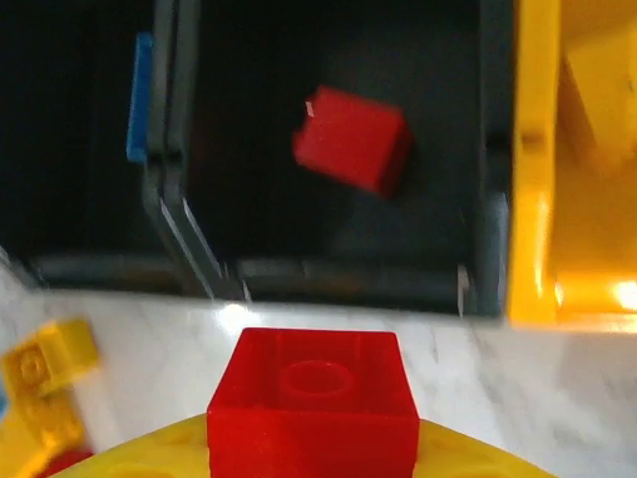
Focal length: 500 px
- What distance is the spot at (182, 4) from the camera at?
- Its depth is about 18.8 cm.
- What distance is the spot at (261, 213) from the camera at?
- Its depth is about 23.7 cm.
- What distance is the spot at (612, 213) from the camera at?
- Its depth is about 20.2 cm.
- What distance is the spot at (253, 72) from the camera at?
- Its depth is about 22.5 cm.
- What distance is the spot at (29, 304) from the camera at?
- Its depth is about 30.2 cm.
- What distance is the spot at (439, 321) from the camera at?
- Its depth is about 22.3 cm.
